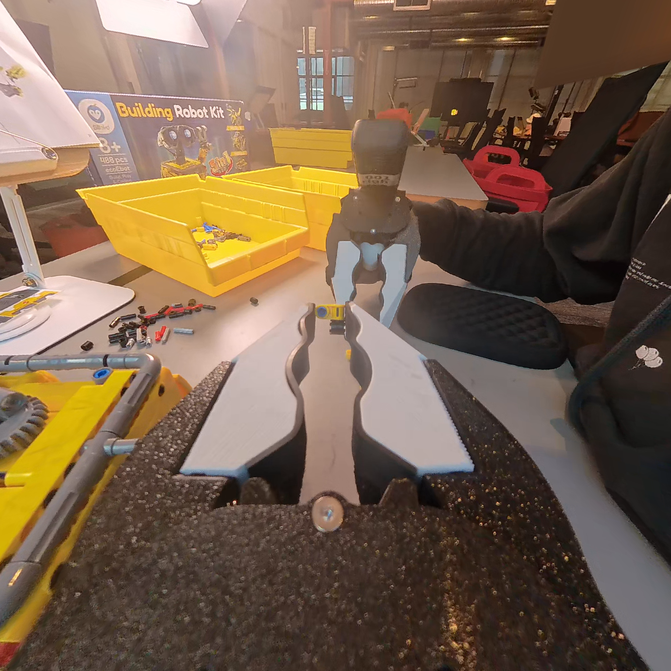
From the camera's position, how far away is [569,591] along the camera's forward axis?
46mm

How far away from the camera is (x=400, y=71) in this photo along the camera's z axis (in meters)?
4.93

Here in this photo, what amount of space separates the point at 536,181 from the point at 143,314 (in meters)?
1.11

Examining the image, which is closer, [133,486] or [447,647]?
[447,647]

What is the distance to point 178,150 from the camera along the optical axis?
1.817 ft

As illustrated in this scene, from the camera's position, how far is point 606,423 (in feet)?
0.70

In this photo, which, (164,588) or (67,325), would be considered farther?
(67,325)

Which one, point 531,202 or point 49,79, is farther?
point 531,202

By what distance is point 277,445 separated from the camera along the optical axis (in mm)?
68

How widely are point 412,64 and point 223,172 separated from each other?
630.4 centimetres

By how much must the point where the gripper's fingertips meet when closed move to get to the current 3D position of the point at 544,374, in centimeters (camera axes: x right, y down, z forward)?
(21.3, 5.4, 13.5)

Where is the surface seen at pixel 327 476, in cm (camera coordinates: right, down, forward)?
(-0.6, 10.1, 20.1)

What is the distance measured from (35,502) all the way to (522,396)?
31.9 cm

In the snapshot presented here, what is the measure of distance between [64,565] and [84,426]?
0.04 m

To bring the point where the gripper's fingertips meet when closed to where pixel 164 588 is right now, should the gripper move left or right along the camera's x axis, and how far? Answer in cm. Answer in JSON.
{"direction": "left", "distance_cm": 2.6}

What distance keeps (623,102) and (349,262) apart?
1075mm

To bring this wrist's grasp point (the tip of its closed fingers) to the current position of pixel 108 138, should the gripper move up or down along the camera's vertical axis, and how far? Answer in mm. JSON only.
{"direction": "up", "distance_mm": 315}

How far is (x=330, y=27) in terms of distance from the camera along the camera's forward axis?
14.458 ft

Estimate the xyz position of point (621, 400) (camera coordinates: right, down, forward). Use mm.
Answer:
(216, 49, 212)

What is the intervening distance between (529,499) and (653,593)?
0.20 metres

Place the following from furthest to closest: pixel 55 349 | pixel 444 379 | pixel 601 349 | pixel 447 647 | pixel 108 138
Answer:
pixel 108 138 → pixel 55 349 → pixel 601 349 → pixel 444 379 → pixel 447 647

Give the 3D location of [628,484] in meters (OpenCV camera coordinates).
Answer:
(0.184, 0.094, 0.177)

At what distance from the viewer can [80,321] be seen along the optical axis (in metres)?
0.33

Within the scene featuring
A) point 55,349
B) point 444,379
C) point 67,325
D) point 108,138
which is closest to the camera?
point 444,379

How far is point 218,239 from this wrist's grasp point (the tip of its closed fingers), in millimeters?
485

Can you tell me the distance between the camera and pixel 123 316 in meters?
0.34

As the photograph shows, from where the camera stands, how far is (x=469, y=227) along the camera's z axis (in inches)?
14.80
